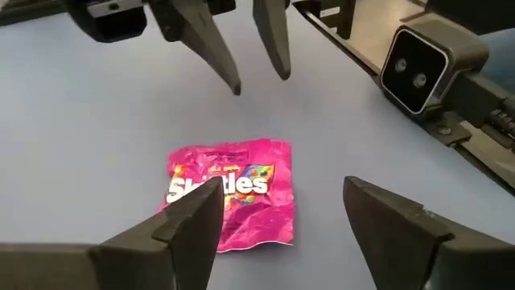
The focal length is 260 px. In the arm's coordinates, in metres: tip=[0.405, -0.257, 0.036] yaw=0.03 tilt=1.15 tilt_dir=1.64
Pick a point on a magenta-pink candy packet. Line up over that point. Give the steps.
Magenta-pink candy packet: at (251, 163)
Spot straight below the gripper: (285, 227)
Gap right in the picture ≈ -0.018 m
Gap up in the picture ≈ 0.042 m
Picture right, in the arm's axes = (cos(yaw), sin(yaw)) = (cos(0.03), sin(0.03)) = (1.000, 0.030)
Picture up, in the arm's axes = (-sin(yaw), cos(yaw)) = (-0.030, 1.000)
Move = gap right · picture right + gap up · picture up = -0.018 · (1.000, 0.030) + 0.042 · (-0.030, 1.000) = (-0.019, 0.041) m
Goal = tip + move = (0.405, -0.257) + (-0.019, 0.041) = (0.386, -0.216) m
Distance to move = √((-0.019)² + 0.041²) = 0.045 m
Lined up already (within 0.02 m)? 0.045 ≥ 0.02, so no
